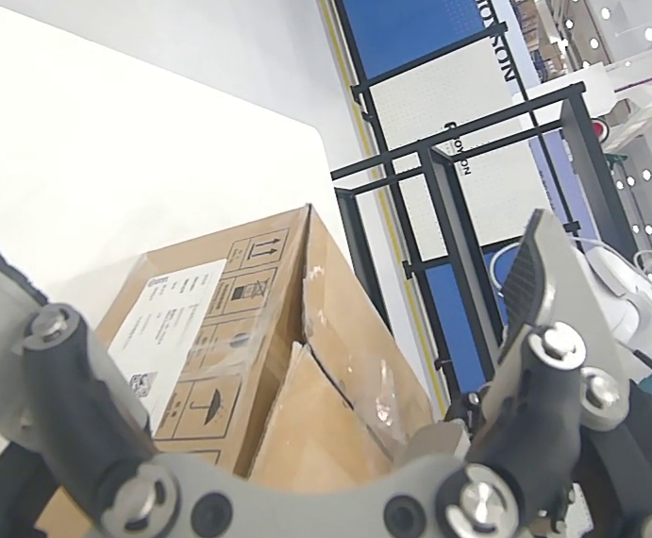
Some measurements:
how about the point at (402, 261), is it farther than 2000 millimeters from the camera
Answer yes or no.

Yes.

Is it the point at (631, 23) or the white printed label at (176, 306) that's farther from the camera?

The point at (631, 23) is the farther one.

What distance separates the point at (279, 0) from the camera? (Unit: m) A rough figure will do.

Roughly 2.38 meters.

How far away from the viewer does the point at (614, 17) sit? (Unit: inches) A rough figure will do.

Estimated at 163 inches.

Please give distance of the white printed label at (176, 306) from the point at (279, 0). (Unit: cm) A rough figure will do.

roughly 259 centimeters

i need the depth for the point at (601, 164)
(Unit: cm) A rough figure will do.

Close to 88 centimeters.

